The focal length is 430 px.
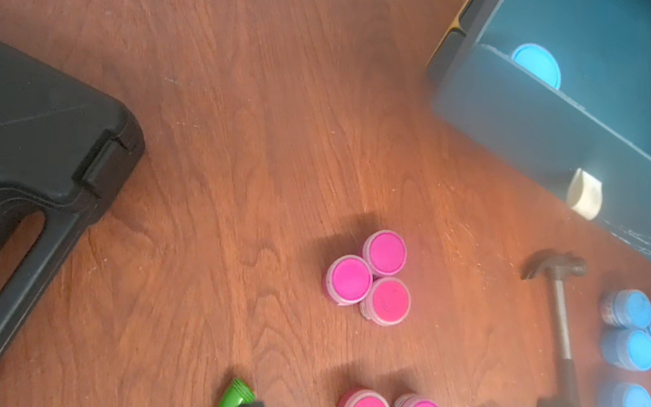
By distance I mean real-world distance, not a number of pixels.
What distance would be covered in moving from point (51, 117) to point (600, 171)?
1.037ft

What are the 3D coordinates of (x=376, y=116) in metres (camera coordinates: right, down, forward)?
(0.050, -0.076, 0.392)

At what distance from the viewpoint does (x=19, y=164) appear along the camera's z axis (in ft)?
0.92

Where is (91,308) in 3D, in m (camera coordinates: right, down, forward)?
(-0.152, 0.064, 0.328)

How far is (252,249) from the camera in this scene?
0.35 meters

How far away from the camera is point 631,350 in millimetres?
347

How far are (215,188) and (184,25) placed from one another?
13.8cm

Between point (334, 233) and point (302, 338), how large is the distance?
7.9cm

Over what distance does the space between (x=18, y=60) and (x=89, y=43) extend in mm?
83

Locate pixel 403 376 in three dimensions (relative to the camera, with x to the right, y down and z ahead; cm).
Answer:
(6.5, 12.9, 34.6)

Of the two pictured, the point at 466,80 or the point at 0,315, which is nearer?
the point at 466,80

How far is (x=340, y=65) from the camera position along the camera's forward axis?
1.308 ft

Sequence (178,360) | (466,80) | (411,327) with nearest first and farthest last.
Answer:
(466,80)
(178,360)
(411,327)

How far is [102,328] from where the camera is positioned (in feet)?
1.07

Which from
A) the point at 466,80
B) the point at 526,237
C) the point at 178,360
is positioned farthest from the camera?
the point at 526,237

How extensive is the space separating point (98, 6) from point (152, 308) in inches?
9.12

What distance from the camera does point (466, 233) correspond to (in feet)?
1.25

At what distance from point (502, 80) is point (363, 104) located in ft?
0.71

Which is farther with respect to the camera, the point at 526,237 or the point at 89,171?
the point at 526,237

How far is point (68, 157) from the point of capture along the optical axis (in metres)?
0.28

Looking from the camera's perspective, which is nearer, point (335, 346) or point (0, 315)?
point (0, 315)

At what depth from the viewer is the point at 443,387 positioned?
0.35 metres

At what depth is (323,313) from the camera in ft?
1.14
